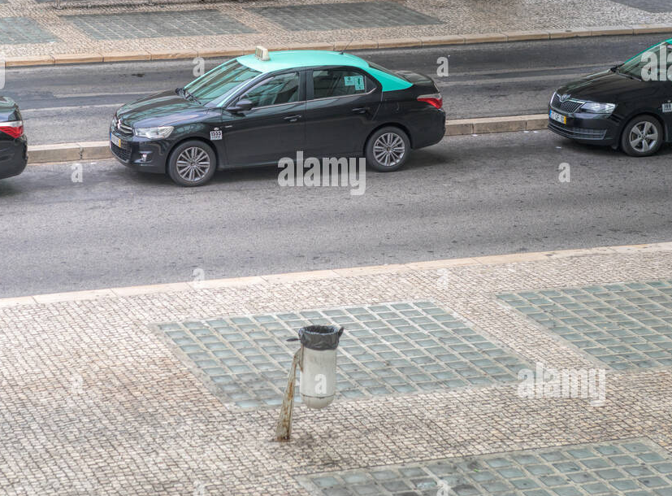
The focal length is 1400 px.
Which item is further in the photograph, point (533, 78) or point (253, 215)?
point (533, 78)

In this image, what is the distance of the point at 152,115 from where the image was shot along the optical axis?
17.6m

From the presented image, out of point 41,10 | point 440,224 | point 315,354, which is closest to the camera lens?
point 315,354

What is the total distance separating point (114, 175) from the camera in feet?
59.5

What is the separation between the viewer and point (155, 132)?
17.3 meters

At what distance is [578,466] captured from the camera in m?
10.1

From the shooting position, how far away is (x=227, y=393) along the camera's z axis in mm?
11394

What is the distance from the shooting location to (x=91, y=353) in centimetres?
1209

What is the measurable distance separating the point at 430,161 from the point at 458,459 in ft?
30.4

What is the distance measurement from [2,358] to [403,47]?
1526cm

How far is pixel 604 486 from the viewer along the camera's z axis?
32.2ft

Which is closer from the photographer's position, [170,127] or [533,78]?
[170,127]

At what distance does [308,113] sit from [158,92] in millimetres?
4792

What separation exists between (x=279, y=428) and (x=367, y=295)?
3.32 meters

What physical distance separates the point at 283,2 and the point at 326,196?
40.7ft

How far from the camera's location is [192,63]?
2413cm

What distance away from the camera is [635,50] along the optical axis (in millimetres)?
25938

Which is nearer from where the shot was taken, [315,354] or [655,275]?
[315,354]

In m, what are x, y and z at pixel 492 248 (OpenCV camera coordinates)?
(1.72, 0.00, 15.46)

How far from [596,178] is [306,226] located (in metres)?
4.41

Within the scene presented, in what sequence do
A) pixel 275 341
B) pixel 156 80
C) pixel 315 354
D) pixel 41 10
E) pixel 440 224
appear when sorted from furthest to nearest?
pixel 41 10 → pixel 156 80 → pixel 440 224 → pixel 275 341 → pixel 315 354

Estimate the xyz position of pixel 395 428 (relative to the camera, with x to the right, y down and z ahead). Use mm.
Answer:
(456, 1383, 10796)

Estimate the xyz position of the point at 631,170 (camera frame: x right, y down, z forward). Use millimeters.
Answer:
(3954, -1038, 18708)
